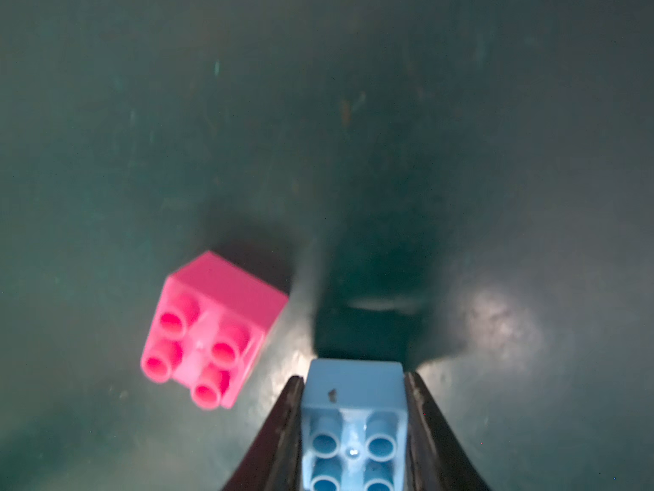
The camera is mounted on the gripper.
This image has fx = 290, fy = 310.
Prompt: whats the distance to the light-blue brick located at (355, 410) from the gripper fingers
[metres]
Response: Distance from the claw tips to the light-blue brick located at (355, 410) is estimated at 0.018 m.

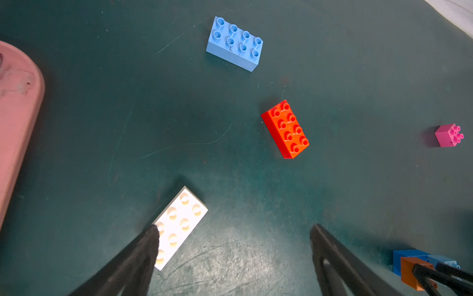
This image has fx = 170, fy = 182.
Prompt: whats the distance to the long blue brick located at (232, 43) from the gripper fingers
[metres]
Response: Distance from the claw tips to the long blue brick located at (232, 43) is estimated at 0.186 m.

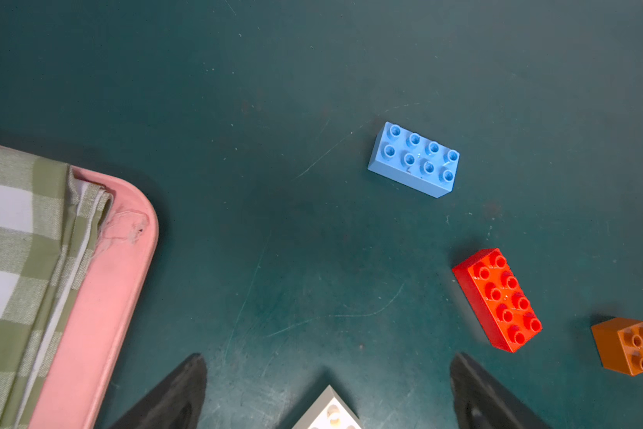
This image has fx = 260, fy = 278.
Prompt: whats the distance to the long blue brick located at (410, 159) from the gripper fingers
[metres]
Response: Distance from the claw tips to the long blue brick located at (410, 159) is estimated at 0.152 m.

